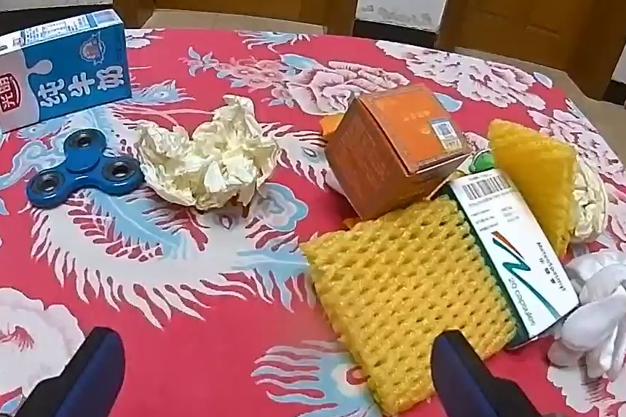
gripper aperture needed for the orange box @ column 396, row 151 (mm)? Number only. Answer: 64
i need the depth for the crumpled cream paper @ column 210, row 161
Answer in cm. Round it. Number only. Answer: 23
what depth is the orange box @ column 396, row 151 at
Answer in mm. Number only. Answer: 181
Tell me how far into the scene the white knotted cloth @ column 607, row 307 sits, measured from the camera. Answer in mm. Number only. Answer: 170
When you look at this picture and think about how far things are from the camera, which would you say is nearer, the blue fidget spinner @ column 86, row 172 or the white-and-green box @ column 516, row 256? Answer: white-and-green box
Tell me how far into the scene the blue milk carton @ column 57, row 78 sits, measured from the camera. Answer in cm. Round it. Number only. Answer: 29
